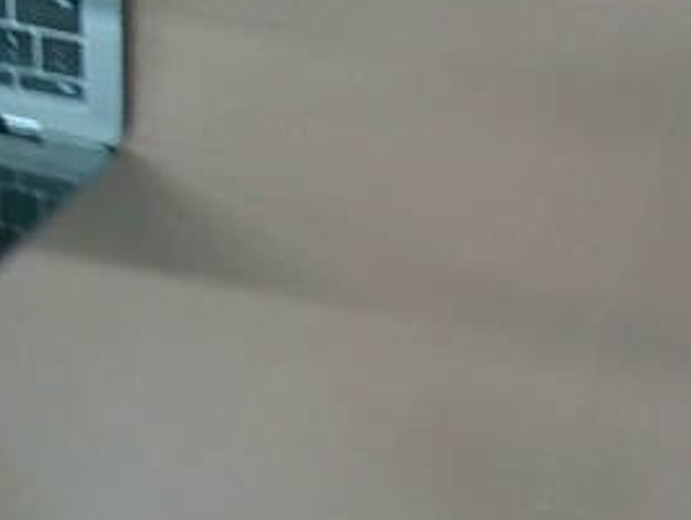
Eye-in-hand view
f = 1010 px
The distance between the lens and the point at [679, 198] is 46 cm.
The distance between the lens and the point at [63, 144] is 48 cm.
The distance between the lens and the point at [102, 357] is 54 cm.
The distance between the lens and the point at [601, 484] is 53 cm.
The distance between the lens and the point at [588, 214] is 47 cm.
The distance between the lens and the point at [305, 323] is 51 cm.
